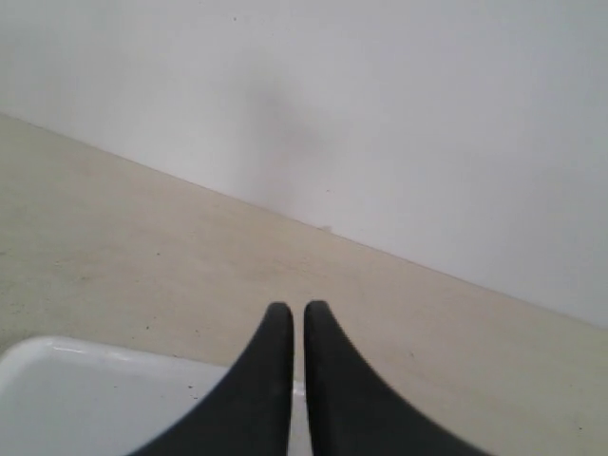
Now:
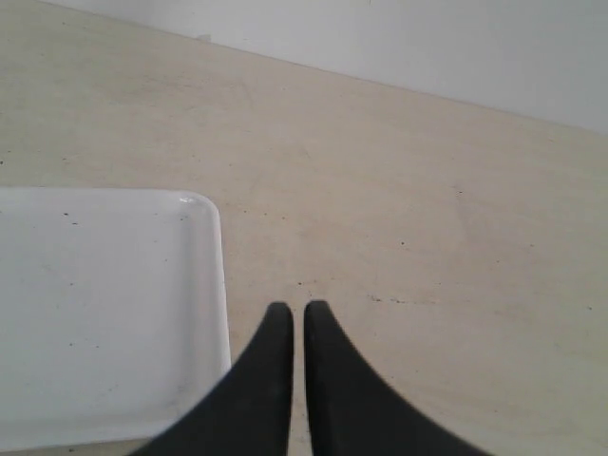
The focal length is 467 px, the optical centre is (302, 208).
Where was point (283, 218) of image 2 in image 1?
hidden
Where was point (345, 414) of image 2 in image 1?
on the gripper
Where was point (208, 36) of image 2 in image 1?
[329, 227]
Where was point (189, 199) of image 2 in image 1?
hidden
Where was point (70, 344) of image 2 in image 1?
out of view
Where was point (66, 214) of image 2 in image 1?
[190, 387]
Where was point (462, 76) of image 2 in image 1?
[579, 296]
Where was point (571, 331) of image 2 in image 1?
out of view
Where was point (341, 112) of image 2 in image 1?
[449, 316]
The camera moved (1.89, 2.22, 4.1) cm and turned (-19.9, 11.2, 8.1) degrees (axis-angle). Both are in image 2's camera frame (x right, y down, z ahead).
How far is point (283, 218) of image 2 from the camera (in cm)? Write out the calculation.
In image 1: hidden, so can't triangulate
Estimated depth ≈ 39.6 cm
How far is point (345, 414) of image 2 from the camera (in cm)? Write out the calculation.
In image 1: it moves with the camera, so can't triangulate
Estimated depth ≈ 7.0 cm
